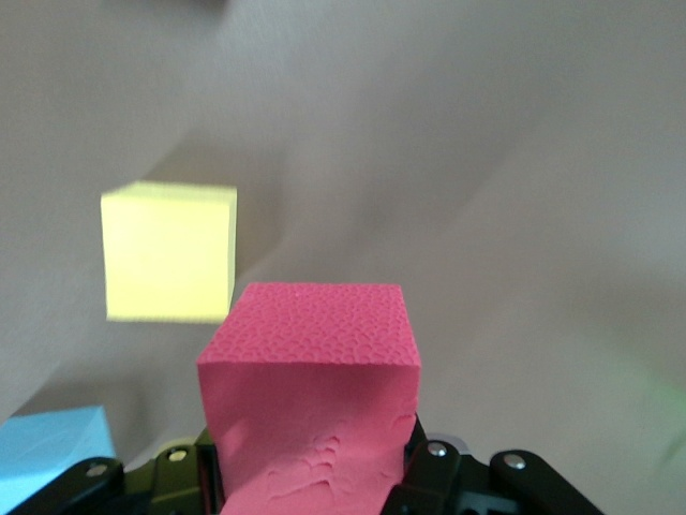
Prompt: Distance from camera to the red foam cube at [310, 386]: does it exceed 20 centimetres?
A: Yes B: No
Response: B

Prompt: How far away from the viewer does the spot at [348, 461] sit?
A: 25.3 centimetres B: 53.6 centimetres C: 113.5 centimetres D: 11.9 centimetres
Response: D

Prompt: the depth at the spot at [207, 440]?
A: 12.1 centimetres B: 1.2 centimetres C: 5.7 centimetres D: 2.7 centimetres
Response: A

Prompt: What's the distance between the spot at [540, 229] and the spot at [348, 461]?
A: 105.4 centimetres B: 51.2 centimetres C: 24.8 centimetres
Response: C

